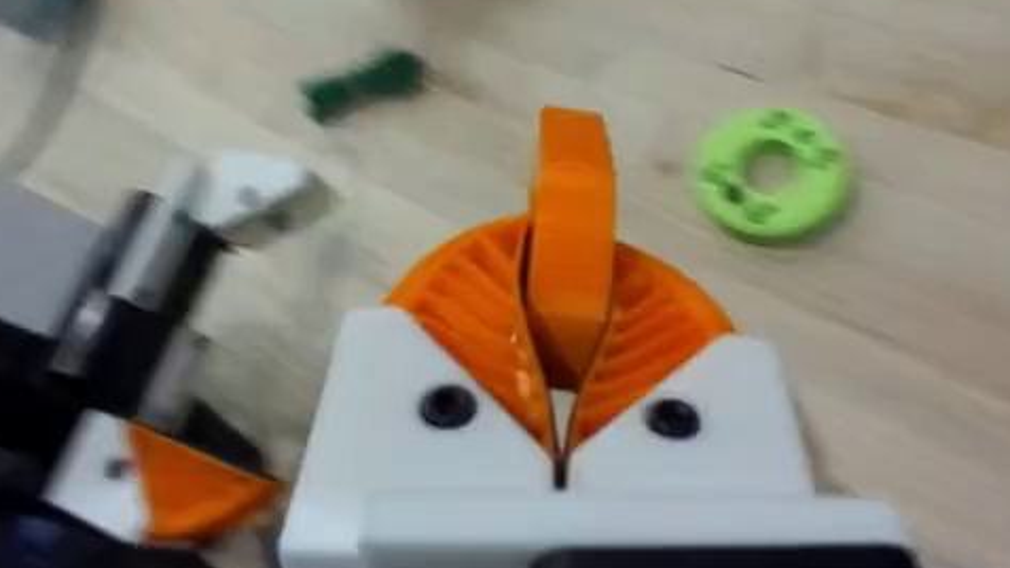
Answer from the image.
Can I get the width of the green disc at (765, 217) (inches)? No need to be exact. Looks like 3 inches.
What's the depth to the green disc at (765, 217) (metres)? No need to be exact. Looks like 0.45 metres.
